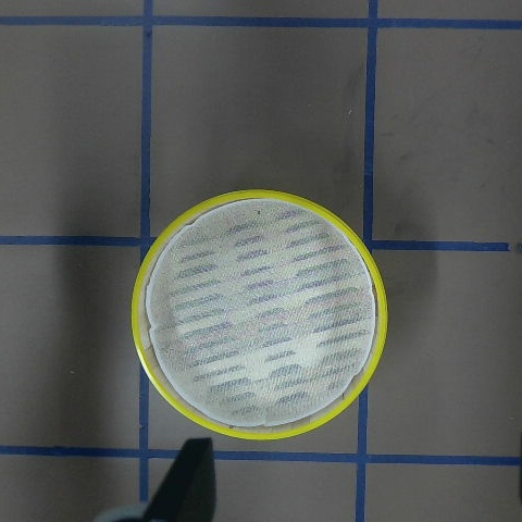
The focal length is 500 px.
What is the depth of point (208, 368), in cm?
47.2
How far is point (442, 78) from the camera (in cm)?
54.3
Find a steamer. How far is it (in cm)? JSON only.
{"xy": [261, 314], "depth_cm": 47.0}
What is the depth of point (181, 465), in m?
0.126
